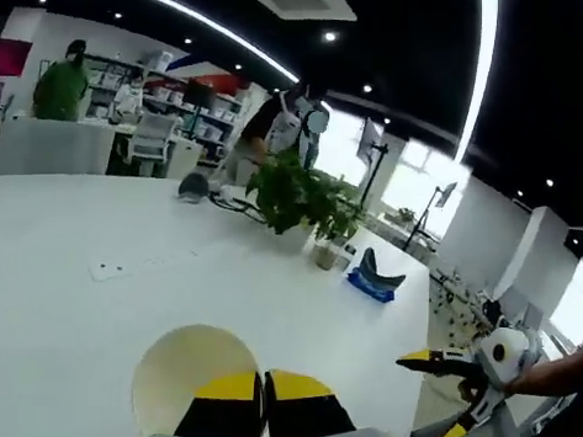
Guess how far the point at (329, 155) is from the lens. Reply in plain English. Its depth is about 6.08 meters.
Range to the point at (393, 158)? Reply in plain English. Its depth is about 5.60 meters.
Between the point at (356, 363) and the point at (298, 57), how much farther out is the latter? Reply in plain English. Just about 3.69 meters.
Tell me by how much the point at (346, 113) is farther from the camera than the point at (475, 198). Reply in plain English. by 1.40 meters
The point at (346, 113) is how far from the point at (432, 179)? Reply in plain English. ~2.51 meters
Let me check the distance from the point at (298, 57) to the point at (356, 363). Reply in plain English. They're about 4.92 meters apart.
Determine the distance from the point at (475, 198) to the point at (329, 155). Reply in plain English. Just about 3.51 meters.
